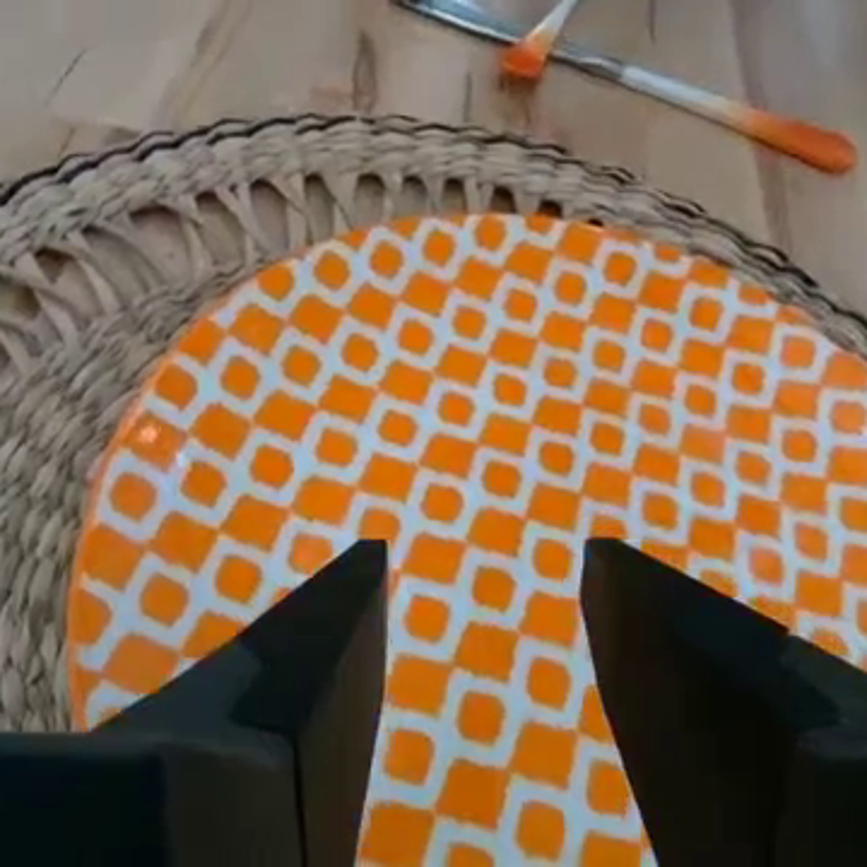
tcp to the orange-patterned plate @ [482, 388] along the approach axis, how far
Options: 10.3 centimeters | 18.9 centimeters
10.3 centimeters
